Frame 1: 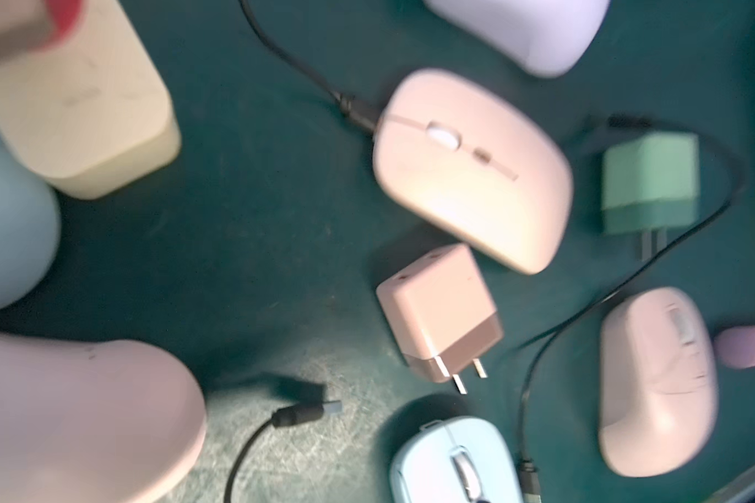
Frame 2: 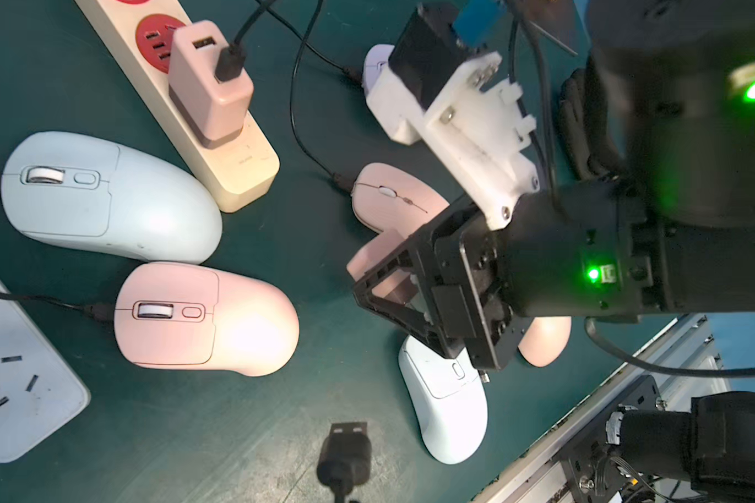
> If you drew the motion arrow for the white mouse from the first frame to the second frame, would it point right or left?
Left.
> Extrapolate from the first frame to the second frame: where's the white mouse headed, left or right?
Left.
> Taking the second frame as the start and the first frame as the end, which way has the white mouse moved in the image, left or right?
Right.
